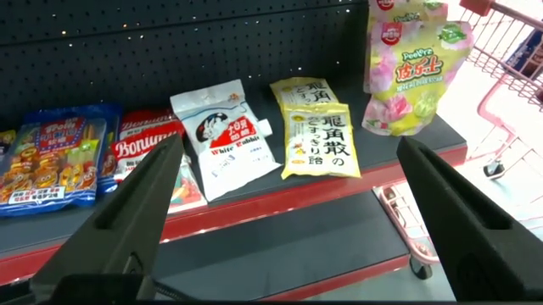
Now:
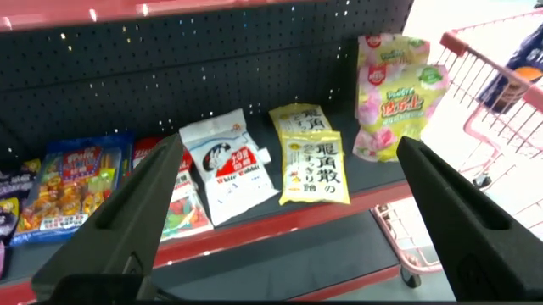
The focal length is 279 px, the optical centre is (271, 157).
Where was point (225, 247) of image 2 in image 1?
[221, 226]
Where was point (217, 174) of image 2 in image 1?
[212, 145]
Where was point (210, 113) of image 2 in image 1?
[206, 83]
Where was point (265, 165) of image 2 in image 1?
[266, 137]
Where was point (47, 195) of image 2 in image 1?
[19, 166]
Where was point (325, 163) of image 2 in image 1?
[332, 135]
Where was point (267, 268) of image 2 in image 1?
[267, 257]
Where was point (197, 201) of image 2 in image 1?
[189, 174]
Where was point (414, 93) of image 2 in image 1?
[433, 55]
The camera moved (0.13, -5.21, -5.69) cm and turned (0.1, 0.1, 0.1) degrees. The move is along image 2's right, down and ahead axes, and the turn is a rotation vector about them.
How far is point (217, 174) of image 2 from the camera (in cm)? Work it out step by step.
In image 1: (212, 145)
Lens distortion: small
Corrected for the turn = (212, 145) rotated by (-0.1, -0.1, -0.1) degrees = (211, 146)
Parallax in y = 146 - 174 = -28 px
Pixels from centre = 146 - 157 = -11 px
Depth = (focal length · move down - pixels from centre · move ahead) / parallax = (279 · (-5.21) - (-11) · (-5.69)) / (-28) = (-1453.59 - 62.59) / (-28) = -1516.18 / (-28) = 54.1 cm
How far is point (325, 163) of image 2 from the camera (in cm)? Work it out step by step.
In image 1: (332, 135)
Lens distortion: small
Corrected for the turn = (332, 135) rotated by (-0.1, -0.1, -0.1) degrees = (331, 135)
Parallax in y = 135 - 163 = -28 px
Pixels from centre = 135 - 157 = -22 px
Depth = (focal length · move down - pixels from centre · move ahead) / parallax = (279 · (-5.21) - (-22) · (-5.69)) / (-28) = (-1453.59 - 125.18) / (-28) = -1578.77 / (-28) = 56.4 cm
